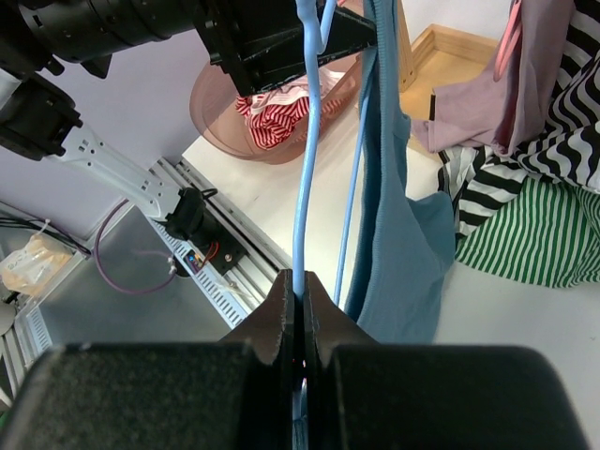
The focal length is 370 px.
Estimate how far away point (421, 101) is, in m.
0.714
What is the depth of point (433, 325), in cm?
52.6
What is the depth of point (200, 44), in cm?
83.4
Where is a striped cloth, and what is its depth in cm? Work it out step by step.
Location: (540, 241)
Opposite edges: (525, 282), (541, 182)
Size in pixels = √((541 - 525)² + (282 - 182)²) = 101 px
True size ≈ 14.3 cm
Distance = focal length · true size / size in pixels = 370 · 14.3 / 101 = 52.4 cm
